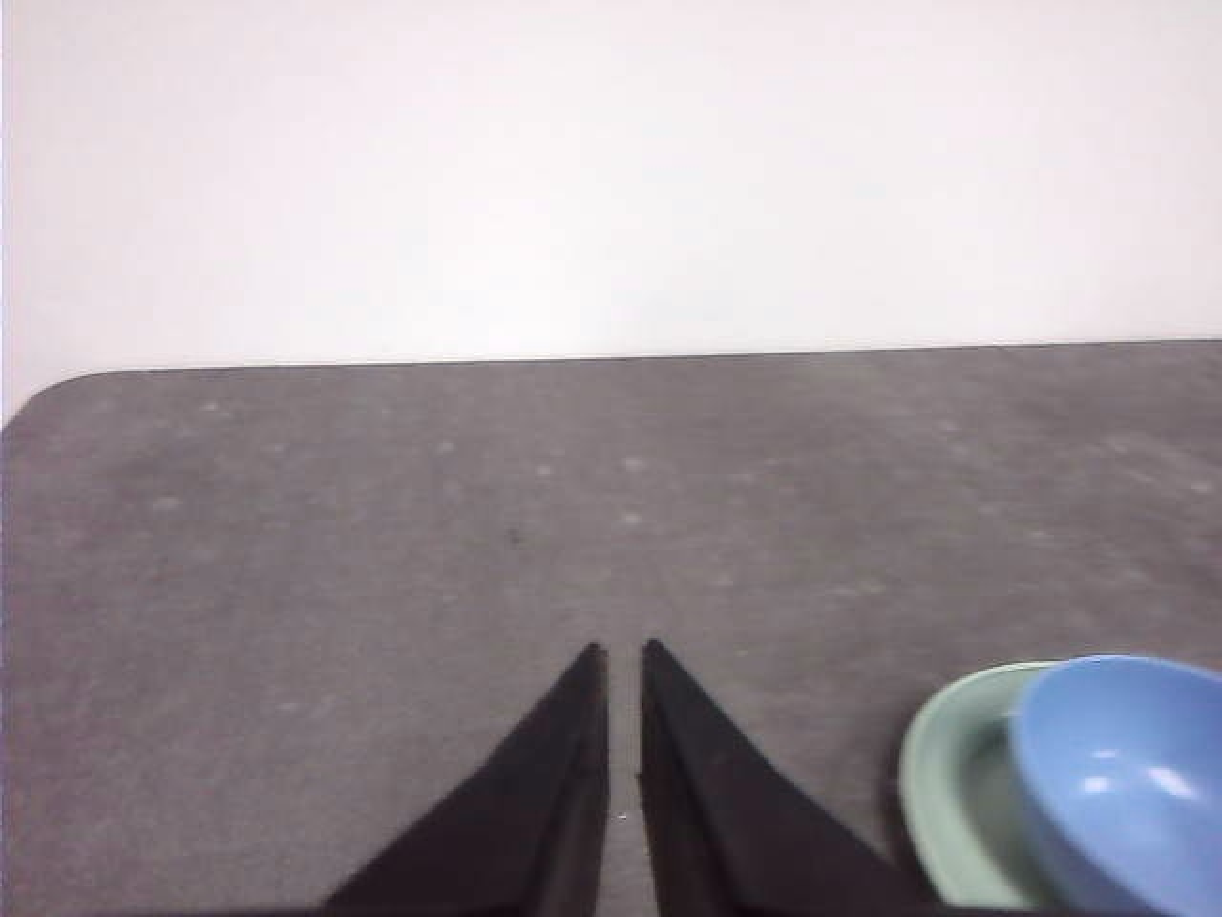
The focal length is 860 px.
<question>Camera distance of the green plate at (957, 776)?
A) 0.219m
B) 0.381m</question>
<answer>B)</answer>
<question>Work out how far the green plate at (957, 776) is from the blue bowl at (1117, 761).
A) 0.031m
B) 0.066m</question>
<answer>B)</answer>
